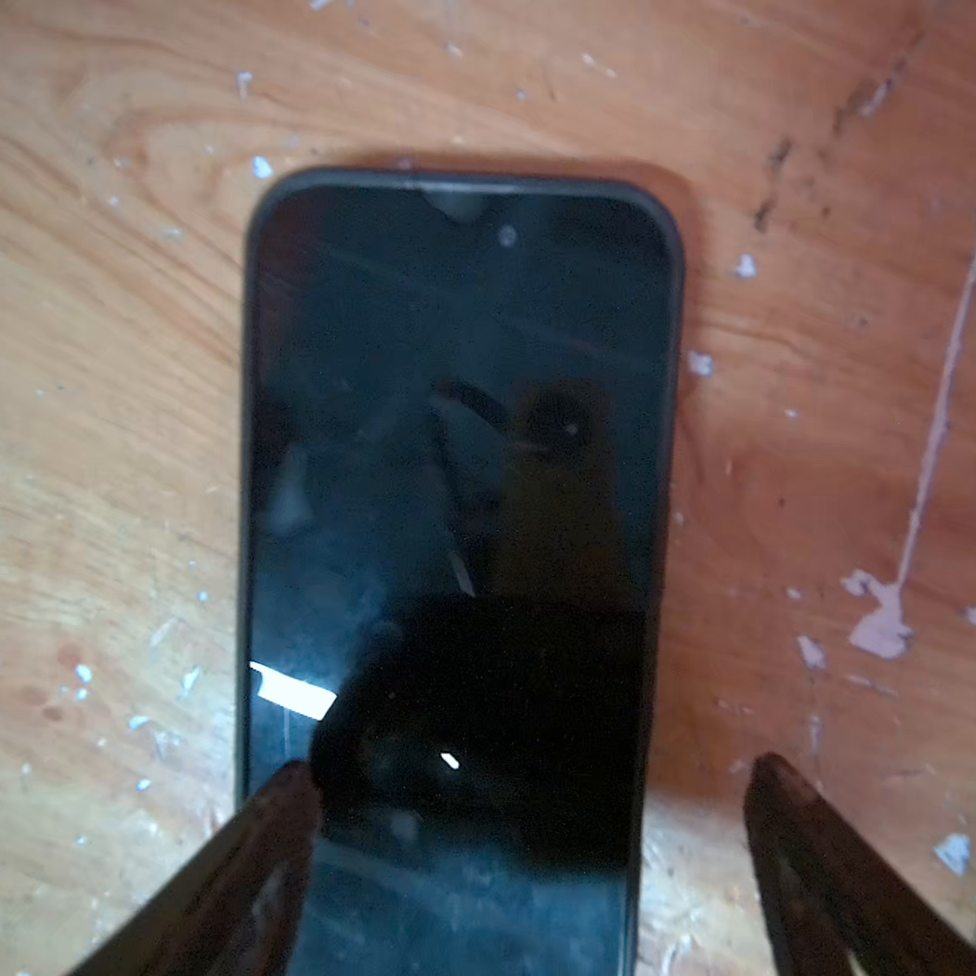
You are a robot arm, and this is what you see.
(1) Identify whether the phone near (463, 313) is left or right of the gripper in the image. Answer in a sentence.
Solution: To bring the tool in line with the phone near (463, 313), nudge it left.
(2) how much further does the gripper need to advance to be level with the phone near (463, 313)
Answer in a sentence.
Solution: The remaining forward travel before the fingers are even with the phone near (463, 313) is 3.7 centimeters.
